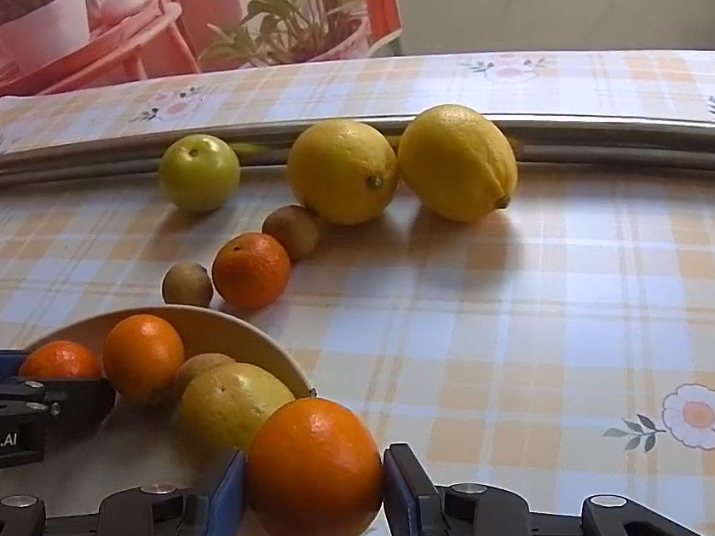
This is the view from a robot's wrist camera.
Q: Were the photo reflected across its vertical midline, where would the small orange at <141, 352> end up, right or left? Answer in JSON.
A: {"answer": "right"}
Q: Suppose the frame gets spun around a half turn. Would the small brown fruit at <289, 225> then be to the right or left of the small orange at <141, 352>? Answer in JSON.
A: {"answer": "left"}
Q: If this picture were projected onto a screen, which side would the bowl at <137, 447> be on for the audience in front: right or left? Answer in JSON.
A: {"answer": "left"}
